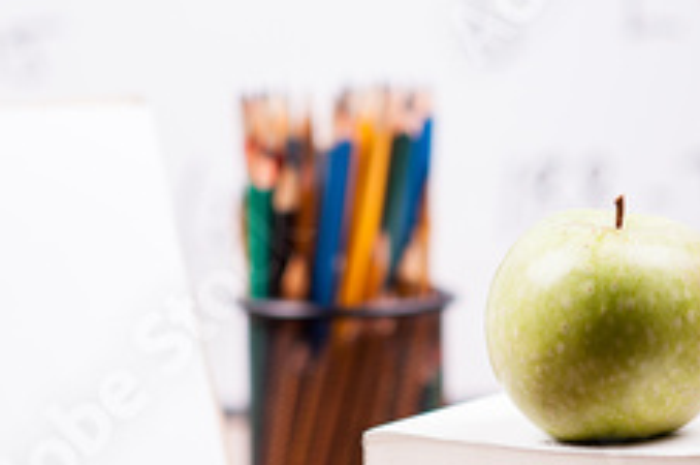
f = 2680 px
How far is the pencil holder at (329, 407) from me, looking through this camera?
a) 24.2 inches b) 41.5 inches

b) 41.5 inches

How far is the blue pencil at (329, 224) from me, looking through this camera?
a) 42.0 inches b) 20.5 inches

a) 42.0 inches

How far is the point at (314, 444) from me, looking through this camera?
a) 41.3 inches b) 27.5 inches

a) 41.3 inches

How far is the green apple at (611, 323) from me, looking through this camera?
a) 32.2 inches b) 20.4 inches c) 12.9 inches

a) 32.2 inches

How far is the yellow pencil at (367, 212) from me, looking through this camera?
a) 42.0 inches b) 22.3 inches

a) 42.0 inches

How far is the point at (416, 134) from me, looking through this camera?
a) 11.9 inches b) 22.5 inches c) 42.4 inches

c) 42.4 inches

